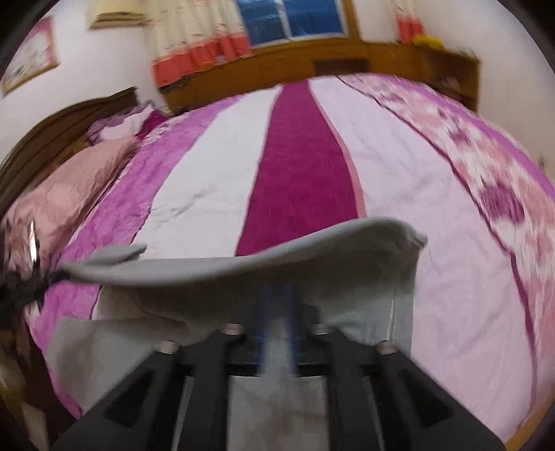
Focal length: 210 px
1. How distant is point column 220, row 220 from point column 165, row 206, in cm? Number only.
18.8
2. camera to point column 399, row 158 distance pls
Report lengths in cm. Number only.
34.1
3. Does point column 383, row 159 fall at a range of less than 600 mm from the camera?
Yes.
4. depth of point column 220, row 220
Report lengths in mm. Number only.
348
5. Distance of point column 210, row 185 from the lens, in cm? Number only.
43.8
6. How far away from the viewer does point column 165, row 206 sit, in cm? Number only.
43.9
